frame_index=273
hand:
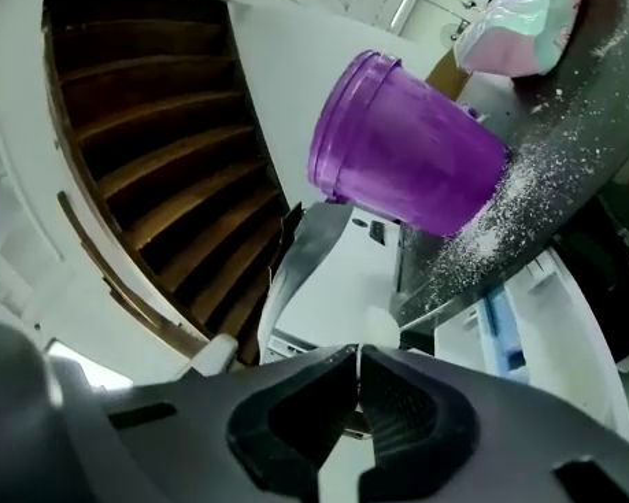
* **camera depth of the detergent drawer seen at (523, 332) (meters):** 0.100
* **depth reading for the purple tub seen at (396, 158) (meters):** 0.155
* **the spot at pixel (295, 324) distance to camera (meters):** 0.533
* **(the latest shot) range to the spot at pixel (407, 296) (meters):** 0.229
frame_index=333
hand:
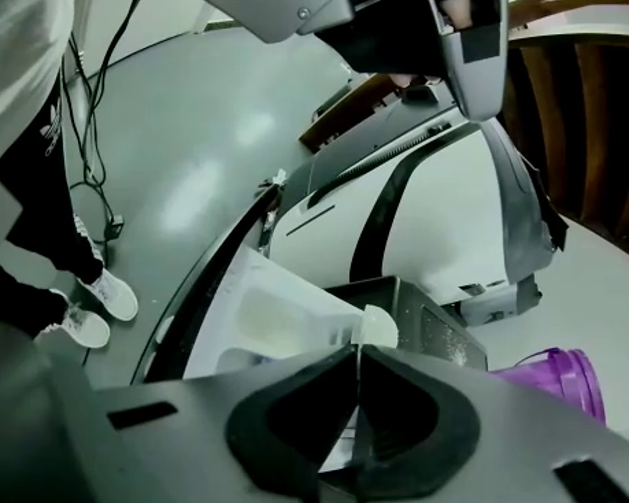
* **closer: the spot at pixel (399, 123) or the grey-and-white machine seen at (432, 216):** grey-and-white machine seen at (432, 216)
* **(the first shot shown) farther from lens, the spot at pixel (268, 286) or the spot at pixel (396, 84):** spot at pixel (268, 286)
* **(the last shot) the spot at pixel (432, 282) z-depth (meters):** 0.422
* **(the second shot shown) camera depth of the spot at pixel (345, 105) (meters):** 1.191
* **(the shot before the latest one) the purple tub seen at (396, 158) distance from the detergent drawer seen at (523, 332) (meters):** 0.177
